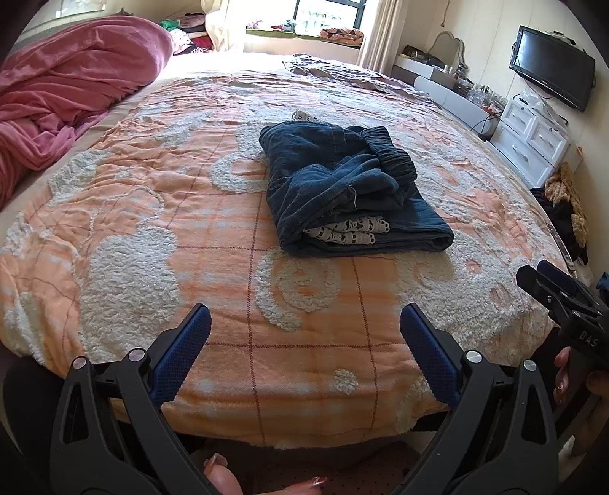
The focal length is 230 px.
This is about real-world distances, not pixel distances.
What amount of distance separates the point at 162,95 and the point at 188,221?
22.00 inches

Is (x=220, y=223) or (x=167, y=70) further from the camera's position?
(x=167, y=70)

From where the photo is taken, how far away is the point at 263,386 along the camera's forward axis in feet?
0.403

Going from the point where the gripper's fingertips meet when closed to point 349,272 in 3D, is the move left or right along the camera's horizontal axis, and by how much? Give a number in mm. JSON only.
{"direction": "right", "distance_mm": 35}

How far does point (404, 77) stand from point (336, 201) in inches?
112.15

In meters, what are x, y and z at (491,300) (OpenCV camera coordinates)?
(0.194, 0.059, 0.180)

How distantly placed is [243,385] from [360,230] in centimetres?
14.6

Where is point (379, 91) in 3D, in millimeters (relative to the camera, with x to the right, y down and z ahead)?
(298, -602, 755)

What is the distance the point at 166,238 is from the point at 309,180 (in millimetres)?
127

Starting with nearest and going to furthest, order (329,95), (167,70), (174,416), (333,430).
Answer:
(174,416) → (333,430) → (329,95) → (167,70)

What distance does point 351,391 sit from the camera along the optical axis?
0.423 ft

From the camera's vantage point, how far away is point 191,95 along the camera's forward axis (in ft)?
1.513

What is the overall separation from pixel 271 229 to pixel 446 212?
231 millimetres

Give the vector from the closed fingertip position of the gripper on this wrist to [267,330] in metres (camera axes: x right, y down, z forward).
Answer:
(-0.023, 0.021, 0.012)

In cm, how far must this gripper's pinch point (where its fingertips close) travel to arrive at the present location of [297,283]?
3.6

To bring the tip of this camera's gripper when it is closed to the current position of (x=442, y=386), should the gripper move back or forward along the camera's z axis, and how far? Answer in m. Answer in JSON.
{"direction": "back", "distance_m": 0.068}

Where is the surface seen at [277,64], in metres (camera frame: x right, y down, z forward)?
(-0.130, -0.864, 0.893)

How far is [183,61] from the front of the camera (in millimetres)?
951

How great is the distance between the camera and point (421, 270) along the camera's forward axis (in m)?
0.193

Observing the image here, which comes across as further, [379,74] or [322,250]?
[379,74]

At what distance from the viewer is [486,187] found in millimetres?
354

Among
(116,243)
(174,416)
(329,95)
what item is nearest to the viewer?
(174,416)

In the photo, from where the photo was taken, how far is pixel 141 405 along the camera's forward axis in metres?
0.040

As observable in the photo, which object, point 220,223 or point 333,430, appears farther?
point 220,223

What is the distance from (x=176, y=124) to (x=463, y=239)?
0.476 m

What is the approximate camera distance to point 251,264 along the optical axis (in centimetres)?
17.1

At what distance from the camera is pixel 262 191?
0.236 m
